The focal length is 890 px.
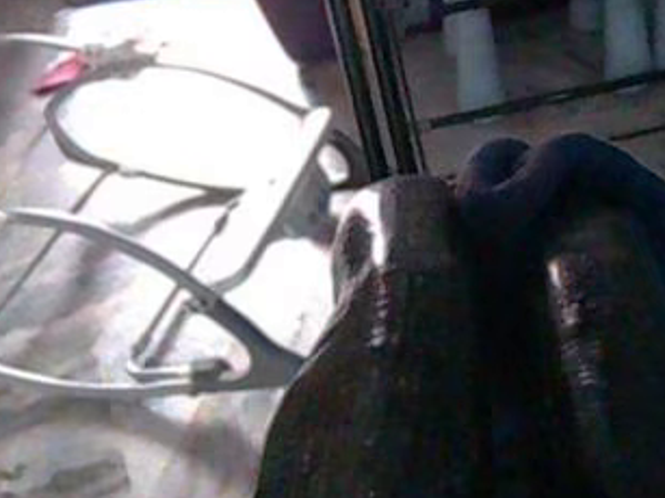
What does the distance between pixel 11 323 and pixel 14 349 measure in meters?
0.056

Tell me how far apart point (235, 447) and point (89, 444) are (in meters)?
0.181

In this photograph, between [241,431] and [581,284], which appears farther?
[241,431]

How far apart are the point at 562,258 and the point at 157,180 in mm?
1399

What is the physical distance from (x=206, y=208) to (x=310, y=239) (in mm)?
229

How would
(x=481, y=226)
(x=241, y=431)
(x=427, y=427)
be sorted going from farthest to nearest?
(x=241, y=431), (x=481, y=226), (x=427, y=427)

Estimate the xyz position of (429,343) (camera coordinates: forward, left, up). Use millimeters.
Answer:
(65, -7, -7)

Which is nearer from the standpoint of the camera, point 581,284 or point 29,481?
point 581,284

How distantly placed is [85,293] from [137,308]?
0.320 feet

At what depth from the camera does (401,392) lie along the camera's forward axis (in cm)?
6.2

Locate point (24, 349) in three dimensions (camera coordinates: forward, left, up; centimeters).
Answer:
(122.9, 40.4, -13.1)

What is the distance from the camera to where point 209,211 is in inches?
53.49

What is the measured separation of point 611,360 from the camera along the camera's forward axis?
0.062 meters

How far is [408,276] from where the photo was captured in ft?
0.234

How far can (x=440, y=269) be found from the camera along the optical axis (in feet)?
0.238

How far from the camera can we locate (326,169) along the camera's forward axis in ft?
4.147

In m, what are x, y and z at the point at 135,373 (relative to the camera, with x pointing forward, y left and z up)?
(1.129, 0.239, -0.151)

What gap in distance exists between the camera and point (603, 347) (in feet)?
0.208

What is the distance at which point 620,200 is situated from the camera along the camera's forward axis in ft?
0.275

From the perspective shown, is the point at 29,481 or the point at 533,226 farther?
the point at 29,481

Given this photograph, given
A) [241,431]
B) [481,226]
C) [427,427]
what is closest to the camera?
[427,427]

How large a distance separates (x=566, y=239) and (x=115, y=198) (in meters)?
1.410

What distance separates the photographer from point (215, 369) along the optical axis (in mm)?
1082
